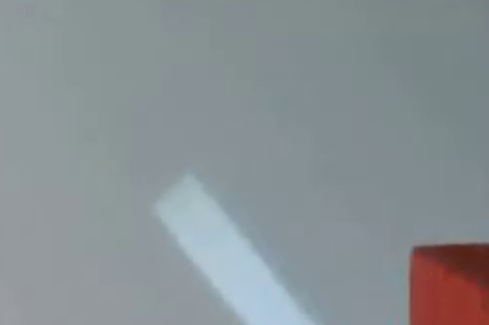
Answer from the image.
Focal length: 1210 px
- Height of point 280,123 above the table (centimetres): 0.0
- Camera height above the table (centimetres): 35.0
